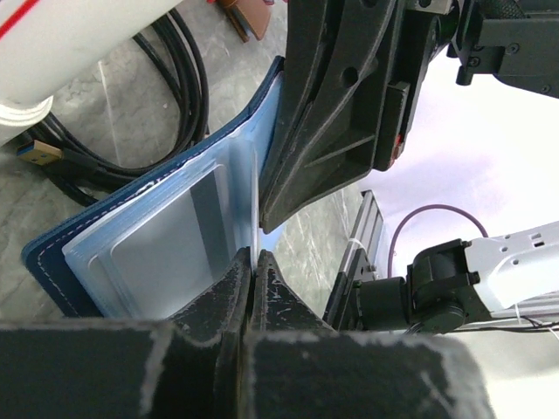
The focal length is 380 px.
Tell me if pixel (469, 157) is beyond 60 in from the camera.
No.
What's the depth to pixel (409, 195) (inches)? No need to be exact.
27 in.
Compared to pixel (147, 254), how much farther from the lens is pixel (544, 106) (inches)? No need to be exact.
17 in.
